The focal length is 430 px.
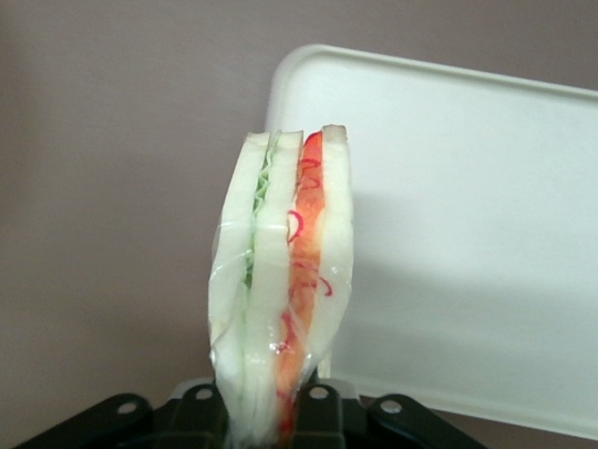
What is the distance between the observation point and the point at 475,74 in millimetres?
316

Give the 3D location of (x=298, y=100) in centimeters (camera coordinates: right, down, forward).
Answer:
(0.0, -9.6, 33.1)

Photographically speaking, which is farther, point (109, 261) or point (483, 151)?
point (109, 261)

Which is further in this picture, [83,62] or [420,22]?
[83,62]

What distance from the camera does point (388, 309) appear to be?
34.5 cm

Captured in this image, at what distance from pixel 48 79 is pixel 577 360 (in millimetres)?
484

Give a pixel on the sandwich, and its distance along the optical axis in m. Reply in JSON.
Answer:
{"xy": [279, 283], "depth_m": 0.134}

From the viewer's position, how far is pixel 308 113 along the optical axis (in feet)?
1.088

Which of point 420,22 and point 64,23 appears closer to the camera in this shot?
point 420,22

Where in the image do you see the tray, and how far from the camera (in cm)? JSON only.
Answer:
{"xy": [503, 238], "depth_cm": 33.1}

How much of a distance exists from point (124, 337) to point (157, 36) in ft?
0.824

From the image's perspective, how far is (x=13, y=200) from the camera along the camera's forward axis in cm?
36.5

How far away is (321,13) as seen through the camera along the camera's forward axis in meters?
0.326

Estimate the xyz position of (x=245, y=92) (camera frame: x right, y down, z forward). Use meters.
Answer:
(-0.042, -0.104, 0.339)

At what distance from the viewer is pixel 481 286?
0.337 metres

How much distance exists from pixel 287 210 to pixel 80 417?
0.276 feet

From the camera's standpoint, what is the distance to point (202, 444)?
9.0cm

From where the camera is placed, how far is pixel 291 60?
1.077 feet

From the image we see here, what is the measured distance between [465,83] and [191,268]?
0.859 ft
